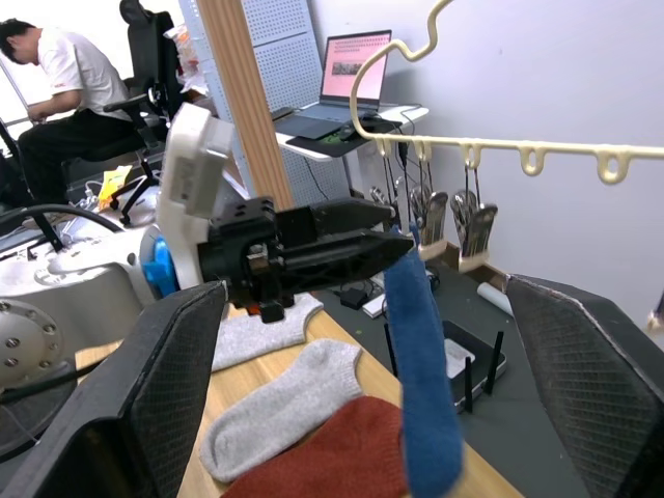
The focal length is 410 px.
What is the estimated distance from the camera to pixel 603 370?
6.9cm

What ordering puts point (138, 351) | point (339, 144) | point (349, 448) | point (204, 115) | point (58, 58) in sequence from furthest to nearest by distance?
point (58, 58) > point (339, 144) > point (349, 448) > point (204, 115) > point (138, 351)

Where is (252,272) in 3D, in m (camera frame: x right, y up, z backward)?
(-0.039, -0.013, -0.201)

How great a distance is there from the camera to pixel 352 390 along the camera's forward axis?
38.3 centimetres

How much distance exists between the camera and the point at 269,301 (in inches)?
8.16

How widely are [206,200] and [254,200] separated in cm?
4.2

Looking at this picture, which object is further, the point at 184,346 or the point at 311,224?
the point at 311,224

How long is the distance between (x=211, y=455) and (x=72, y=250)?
8.77 inches

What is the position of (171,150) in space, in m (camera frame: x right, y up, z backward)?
(-0.070, 0.041, -0.174)

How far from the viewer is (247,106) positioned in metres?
0.434

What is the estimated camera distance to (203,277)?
206 mm

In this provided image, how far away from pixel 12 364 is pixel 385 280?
20.2 centimetres

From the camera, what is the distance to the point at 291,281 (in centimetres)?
20.5

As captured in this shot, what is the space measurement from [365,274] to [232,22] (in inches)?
12.59

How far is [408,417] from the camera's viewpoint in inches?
8.91

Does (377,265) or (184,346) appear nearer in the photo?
(184,346)

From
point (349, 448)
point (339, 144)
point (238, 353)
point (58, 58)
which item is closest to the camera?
point (349, 448)

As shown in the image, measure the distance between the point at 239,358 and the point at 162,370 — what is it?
41.4cm

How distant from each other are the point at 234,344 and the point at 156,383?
433mm

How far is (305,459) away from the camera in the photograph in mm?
335

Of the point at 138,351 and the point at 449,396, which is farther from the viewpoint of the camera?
the point at 449,396

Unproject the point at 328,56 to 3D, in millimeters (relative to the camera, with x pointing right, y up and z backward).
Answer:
(-14, 674, -1433)

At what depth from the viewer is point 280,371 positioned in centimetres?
43.6
